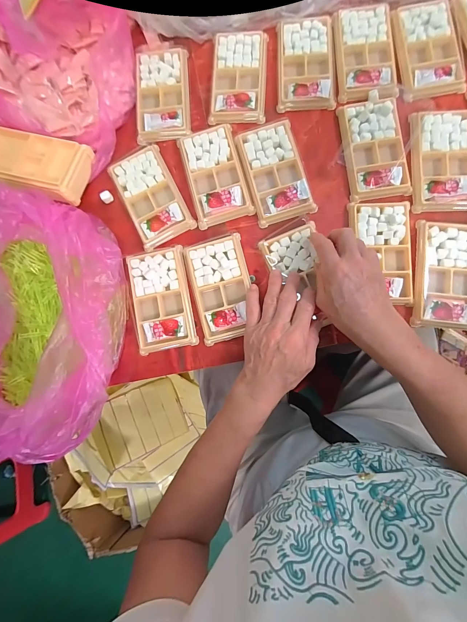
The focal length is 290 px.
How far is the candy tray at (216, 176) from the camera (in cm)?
40.4
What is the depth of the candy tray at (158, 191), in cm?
40.8
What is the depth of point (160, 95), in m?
0.416
